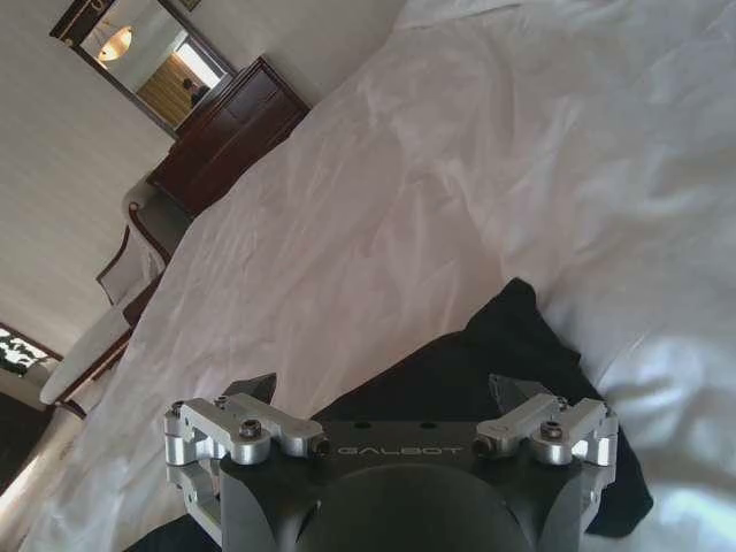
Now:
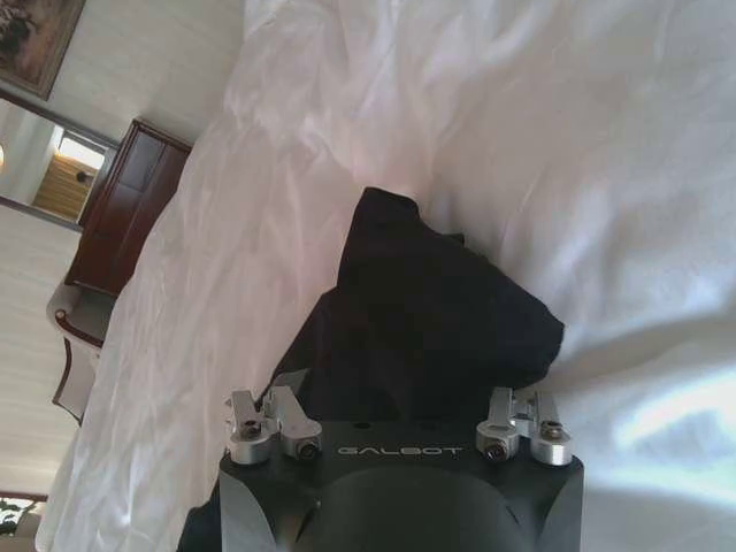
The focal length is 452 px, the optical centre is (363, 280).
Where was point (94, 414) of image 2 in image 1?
[154, 316]
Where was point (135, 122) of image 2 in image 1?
[260, 59]
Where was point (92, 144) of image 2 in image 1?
[213, 63]
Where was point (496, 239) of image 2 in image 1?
[596, 359]
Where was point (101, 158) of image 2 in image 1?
[215, 77]
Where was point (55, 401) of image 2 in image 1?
[98, 280]
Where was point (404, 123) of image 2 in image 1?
[546, 221]
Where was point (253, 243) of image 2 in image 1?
[365, 244]
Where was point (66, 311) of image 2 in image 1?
[139, 205]
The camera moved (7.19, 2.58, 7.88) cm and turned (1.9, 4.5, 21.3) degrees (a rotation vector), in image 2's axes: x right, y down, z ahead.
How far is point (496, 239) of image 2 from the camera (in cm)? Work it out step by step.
Same point in image 1: (596, 359)
Lens distortion: small
Corrected for the turn = (596, 359) rotated by (-1.9, -4.5, -21.3) degrees = (569, 290)
Disparity in x = 569 − 496 = 73 px
Pixels from centre = 569 − 363 = 206 px
Depth = (focal length × move right − pixels from centre × move ahead) ÷ disparity = (452 × 7.19 − 206 × 7.88) ÷ 73 = (3249.88 − 1623.28) ÷ 73 = 1626.6 ÷ 73 = 22.3 cm
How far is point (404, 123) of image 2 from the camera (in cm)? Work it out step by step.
Same point in image 1: (546, 221)
Lens distortion: small
Corrected for the turn = (546, 221) rotated by (-1.9, -4.5, -21.3) degrees = (476, 183)
Disparity in x = 476 − 404 = 72 px
Pixels from centre = 476 − 363 = 113 px
Depth = (focal length × move right − pixels from centre × move ahead) ÷ disparity = (452 × 7.19 − 113 × 7.88) ÷ 72 = (3249.88 − 890.44) ÷ 72 = 2359.44 ÷ 72 = 32.8 cm
